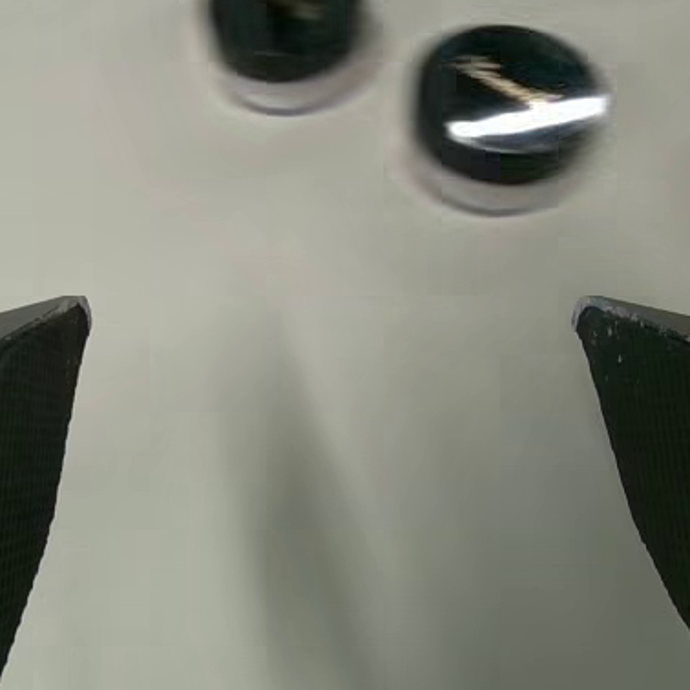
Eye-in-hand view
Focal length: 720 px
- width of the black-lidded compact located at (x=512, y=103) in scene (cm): 4.8
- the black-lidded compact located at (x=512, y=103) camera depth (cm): 18.8
